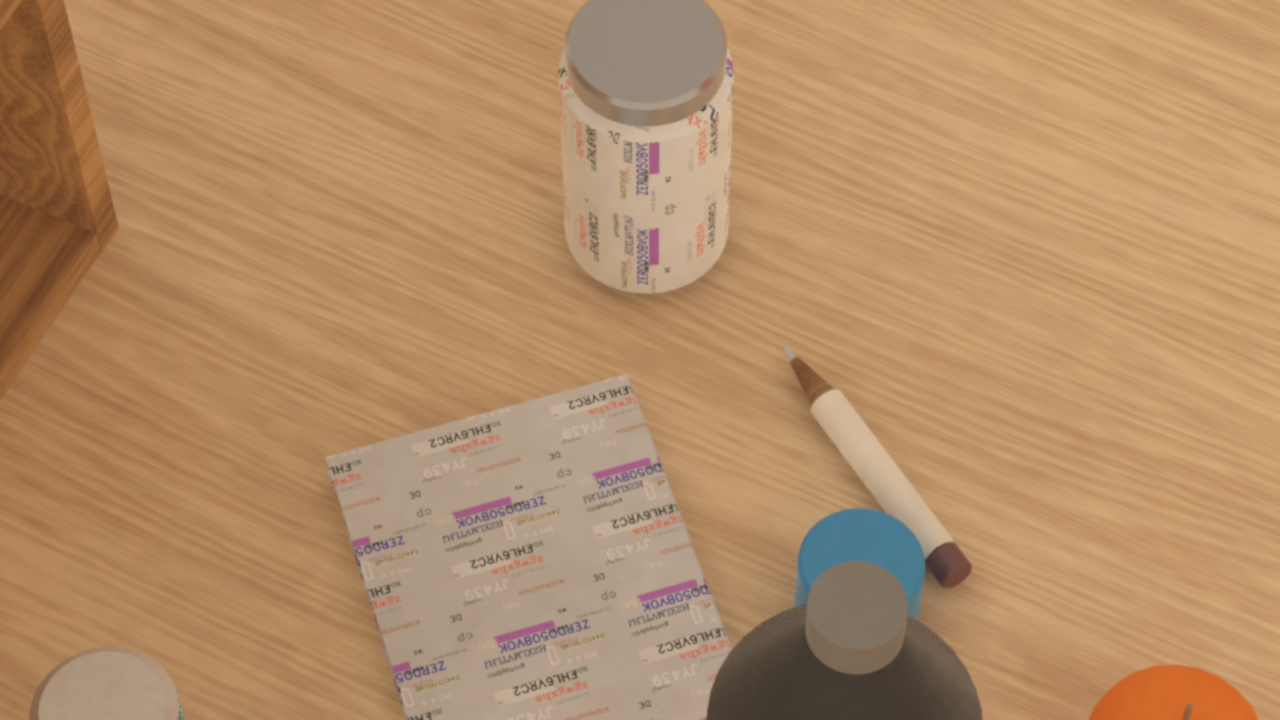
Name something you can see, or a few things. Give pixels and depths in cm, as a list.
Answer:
- marker [881,474]: 133.8 cm

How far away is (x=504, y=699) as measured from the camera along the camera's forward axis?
50.65 inches

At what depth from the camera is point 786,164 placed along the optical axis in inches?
56.73

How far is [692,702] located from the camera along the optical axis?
1.286 metres

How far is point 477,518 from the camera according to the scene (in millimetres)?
1331

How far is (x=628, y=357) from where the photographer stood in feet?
4.550

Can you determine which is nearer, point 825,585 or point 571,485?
point 825,585

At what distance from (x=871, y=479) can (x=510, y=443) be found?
150 mm

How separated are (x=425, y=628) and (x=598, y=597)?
0.231ft

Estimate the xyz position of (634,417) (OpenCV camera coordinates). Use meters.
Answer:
(-0.002, 0.024, 1.356)

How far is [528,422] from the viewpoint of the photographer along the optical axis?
4.447ft

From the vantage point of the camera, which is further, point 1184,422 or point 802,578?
point 1184,422

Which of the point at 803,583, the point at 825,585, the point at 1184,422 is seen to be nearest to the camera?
the point at 825,585

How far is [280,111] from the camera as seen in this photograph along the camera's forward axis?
1458 millimetres

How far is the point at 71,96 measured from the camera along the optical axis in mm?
1330

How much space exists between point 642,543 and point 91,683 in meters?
0.261

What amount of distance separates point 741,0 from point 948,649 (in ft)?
1.702

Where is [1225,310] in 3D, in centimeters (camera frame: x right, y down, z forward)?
(25.1, -2.1, 139.9)
